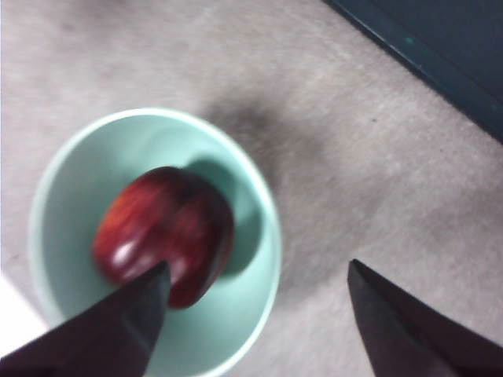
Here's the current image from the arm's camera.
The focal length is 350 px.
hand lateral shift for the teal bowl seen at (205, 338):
26 millimetres left
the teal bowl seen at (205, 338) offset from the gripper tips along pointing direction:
31 millimetres
